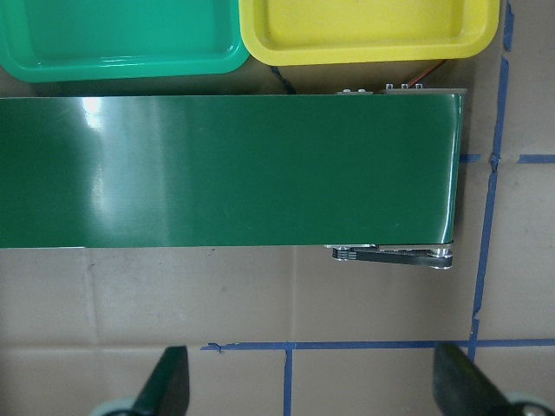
The distance separating the yellow tray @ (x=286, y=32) from the fingertips is 363 mm.
